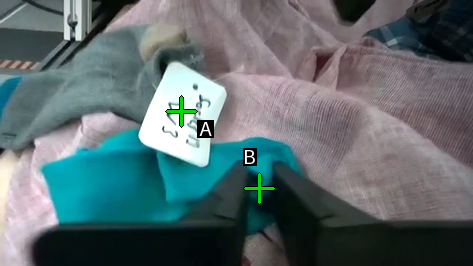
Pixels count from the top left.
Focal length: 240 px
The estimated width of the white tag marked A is 3 cm.
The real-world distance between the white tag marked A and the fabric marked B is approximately 5 cm.
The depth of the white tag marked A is 11 cm.
